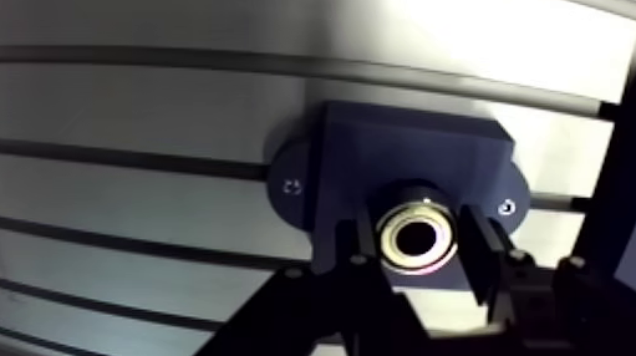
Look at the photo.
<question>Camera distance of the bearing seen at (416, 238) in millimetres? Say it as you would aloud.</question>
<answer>one hundred seventy-nine millimetres</answer>
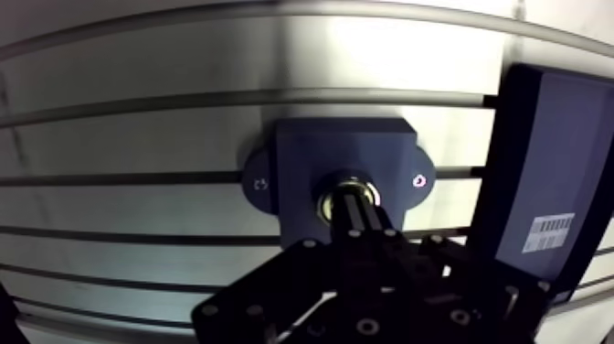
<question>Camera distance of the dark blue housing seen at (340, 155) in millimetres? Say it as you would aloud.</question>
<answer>one hundred eighty-three millimetres</answer>
